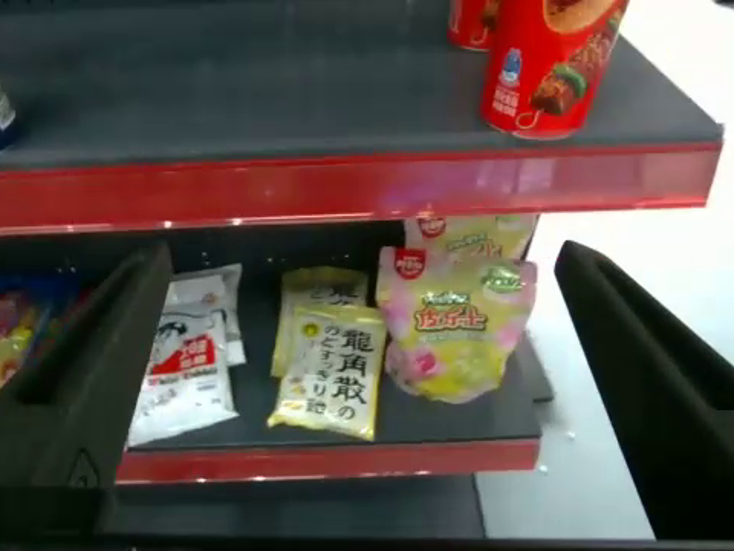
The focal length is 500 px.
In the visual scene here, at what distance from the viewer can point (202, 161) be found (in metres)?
0.30

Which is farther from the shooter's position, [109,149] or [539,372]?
[539,372]

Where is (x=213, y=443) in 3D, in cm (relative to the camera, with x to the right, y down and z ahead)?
(-19.0, 20.8, 62.2)

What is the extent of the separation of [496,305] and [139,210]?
1.320 feet

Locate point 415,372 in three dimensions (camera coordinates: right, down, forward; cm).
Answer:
(6.1, 12.1, 64.6)

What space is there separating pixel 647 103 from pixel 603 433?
44.62 inches

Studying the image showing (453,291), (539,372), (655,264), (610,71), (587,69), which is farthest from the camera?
(655,264)

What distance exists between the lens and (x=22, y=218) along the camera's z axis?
0.30 metres

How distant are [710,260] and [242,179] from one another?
6.059ft

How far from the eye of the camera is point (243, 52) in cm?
42.3

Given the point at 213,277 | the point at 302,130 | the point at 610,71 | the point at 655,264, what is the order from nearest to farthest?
the point at 302,130 → the point at 610,71 → the point at 213,277 → the point at 655,264

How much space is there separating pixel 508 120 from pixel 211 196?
0.600 feet

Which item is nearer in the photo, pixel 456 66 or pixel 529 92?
pixel 529 92

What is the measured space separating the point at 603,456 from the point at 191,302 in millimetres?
1041

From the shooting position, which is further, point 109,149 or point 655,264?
point 655,264

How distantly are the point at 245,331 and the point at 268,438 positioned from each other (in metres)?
0.17

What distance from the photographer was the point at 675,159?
0.32 m

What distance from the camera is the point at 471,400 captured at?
68.0cm

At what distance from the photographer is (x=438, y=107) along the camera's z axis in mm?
340

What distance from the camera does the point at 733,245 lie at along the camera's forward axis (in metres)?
1.78

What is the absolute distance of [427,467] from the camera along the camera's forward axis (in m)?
0.65

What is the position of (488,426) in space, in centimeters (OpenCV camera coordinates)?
(15.3, 18.9, 65.7)

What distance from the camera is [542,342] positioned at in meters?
1.48
